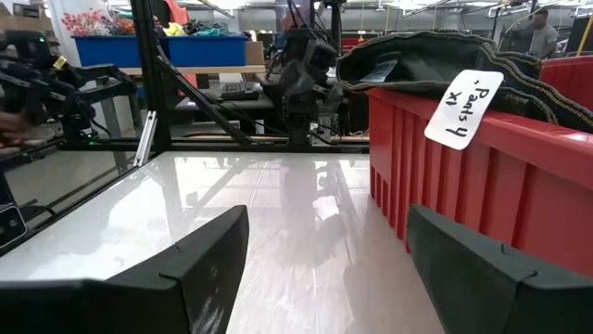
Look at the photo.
[INFO] gap fingertips the jeans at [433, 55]: 23.7 centimeters.
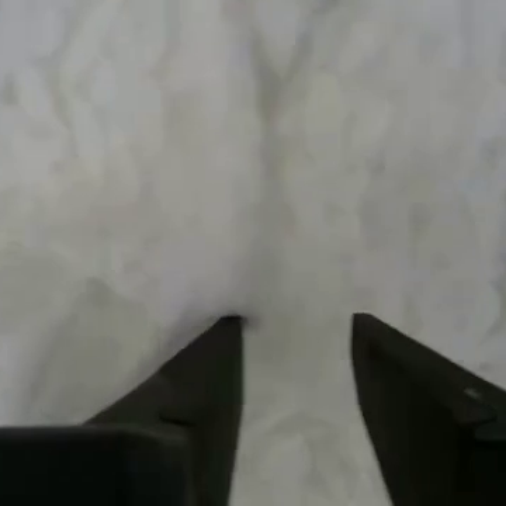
[INFO] gap fingertips the white garment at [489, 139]: 9.1 centimeters.
